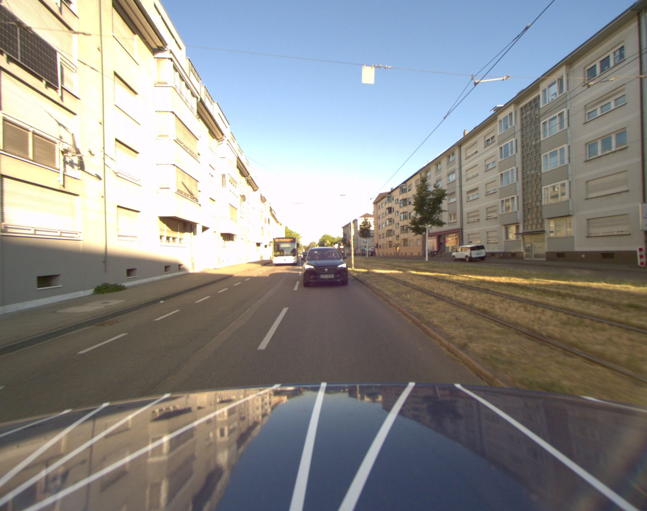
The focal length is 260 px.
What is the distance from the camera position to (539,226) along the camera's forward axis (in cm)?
2466

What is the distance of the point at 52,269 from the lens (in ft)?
25.4

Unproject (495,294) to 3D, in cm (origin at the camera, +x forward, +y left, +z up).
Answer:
(719, -475, -107)

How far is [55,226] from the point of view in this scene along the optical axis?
25.9ft

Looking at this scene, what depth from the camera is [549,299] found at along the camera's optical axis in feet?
21.5

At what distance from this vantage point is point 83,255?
8809 mm

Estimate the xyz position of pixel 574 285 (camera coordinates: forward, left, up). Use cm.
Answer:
(841, -812, -97)

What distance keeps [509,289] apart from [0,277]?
13894 millimetres

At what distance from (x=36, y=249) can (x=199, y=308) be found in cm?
464

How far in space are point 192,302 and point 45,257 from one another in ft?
13.4

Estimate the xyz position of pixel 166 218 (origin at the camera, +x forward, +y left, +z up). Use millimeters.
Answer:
(13341, 8048, 1906)

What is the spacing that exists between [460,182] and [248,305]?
35.7 metres

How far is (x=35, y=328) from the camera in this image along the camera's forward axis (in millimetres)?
5763

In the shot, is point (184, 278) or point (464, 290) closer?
point (464, 290)

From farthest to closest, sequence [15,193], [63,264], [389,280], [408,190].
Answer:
[408,190], [389,280], [63,264], [15,193]

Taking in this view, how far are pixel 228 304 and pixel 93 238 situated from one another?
562 cm

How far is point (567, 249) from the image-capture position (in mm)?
20379

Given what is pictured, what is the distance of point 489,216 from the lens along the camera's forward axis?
29635mm

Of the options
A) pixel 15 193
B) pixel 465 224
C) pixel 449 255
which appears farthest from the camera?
pixel 449 255

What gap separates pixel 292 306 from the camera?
25.4ft

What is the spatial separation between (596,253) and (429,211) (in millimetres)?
11729

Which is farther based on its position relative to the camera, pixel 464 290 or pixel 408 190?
pixel 408 190

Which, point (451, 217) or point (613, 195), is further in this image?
point (451, 217)
